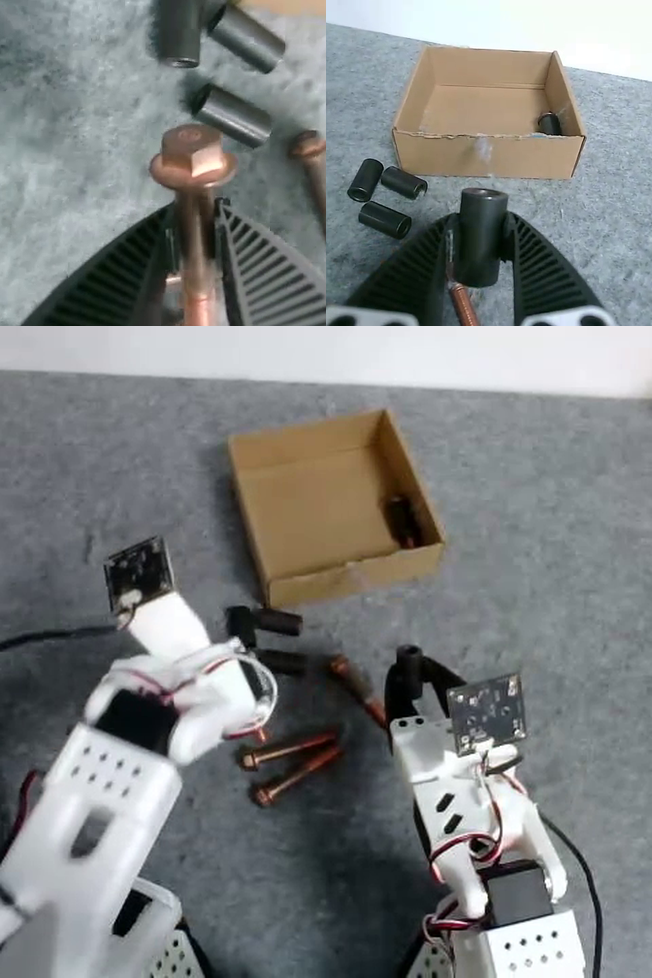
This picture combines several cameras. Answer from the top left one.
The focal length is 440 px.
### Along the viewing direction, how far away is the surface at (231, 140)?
20.6 centimetres

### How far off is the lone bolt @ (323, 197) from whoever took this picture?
21.3 centimetres

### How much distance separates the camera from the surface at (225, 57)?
20.4 centimetres

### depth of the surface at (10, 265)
18.4 centimetres

